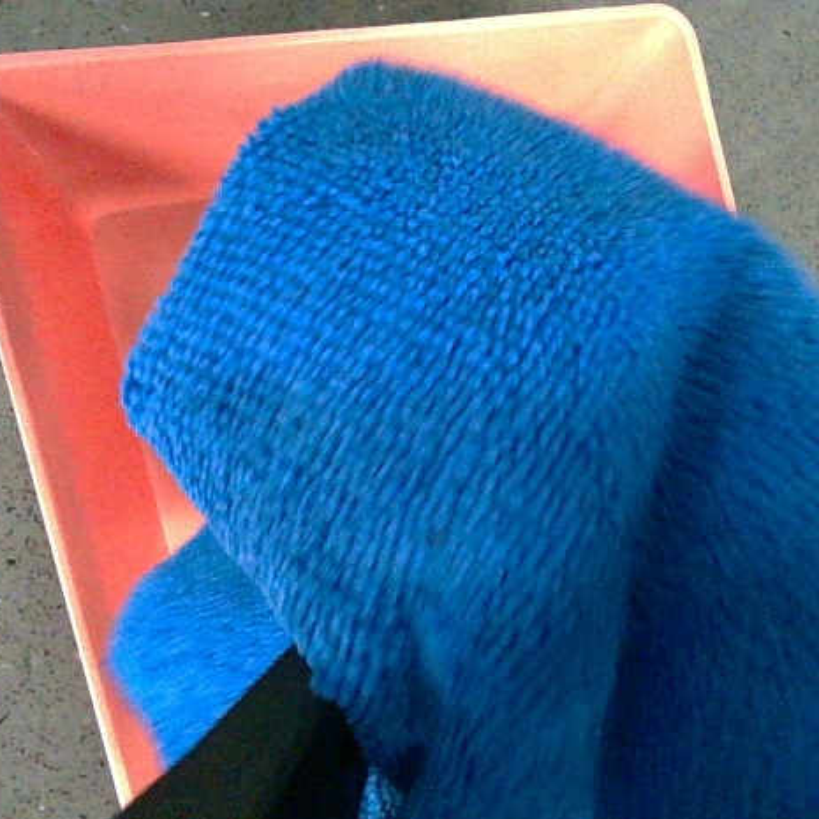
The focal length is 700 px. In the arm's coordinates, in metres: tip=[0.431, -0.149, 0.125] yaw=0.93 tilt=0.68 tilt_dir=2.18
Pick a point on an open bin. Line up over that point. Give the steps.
Open bin: at (41, 317)
Going straight down, the gripper lands at: (536, 588)
Gap right in the picture ≈ -0.116 m
Gap up in the picture ≈ 0.071 m
Picture right, in the arm's axes = (cos(yaw), sin(yaw)) = (cos(0.93), sin(0.93)) = (0.598, 0.802)
Picture up, in the arm's axes = (-sin(yaw), cos(yaw)) = (-0.802, 0.598)
Move = gap right × picture right + gap up × picture up = -0.116 × (0.598, 0.802) + 0.071 × (-0.802, 0.598) = (-0.126, -0.051) m
New position = tip + move = (0.431, -0.149) + (-0.126, -0.051) = (0.305, -0.200) m
Length of the move = √((-0.126)² + (-0.051)²) = 0.136 m
Lined up before moving (within 0.02 m)? 0.136 ≥ 0.02, so no
